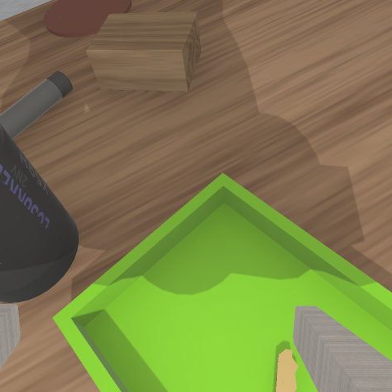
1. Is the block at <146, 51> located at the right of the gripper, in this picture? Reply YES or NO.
NO
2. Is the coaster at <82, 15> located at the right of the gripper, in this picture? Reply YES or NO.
NO
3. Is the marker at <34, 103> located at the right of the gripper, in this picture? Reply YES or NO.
NO
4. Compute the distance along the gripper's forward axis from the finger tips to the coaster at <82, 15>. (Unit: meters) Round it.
0.26 m
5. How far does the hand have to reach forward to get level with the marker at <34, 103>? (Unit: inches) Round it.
6 in
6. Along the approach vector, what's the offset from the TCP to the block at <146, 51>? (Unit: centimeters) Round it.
14 cm
